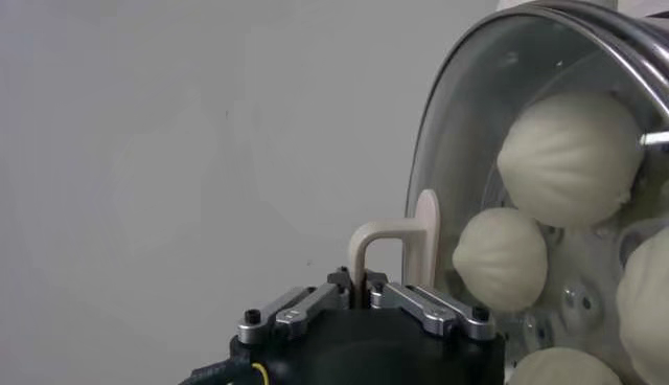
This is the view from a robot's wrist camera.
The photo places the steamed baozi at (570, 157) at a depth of 17.2 cm.
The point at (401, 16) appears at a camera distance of 51.8 cm.
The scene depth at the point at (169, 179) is 52.2 cm.
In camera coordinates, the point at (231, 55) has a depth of 51.0 cm.
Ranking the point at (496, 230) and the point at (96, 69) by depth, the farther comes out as the point at (96, 69).
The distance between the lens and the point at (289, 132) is 52.6 cm.
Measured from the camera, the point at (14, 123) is 50.8 cm away.
